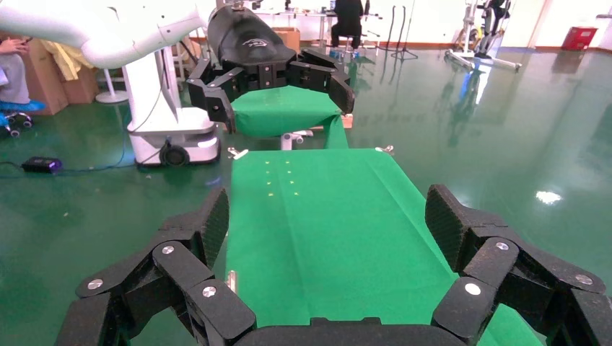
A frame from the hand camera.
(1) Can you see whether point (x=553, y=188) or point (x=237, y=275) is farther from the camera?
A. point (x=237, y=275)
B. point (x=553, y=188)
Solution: B
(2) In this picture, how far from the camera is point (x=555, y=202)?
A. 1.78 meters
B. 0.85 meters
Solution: A
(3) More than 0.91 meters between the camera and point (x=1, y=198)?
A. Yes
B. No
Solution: A
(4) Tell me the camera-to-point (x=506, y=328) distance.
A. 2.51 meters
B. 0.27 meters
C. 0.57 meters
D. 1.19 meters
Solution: C
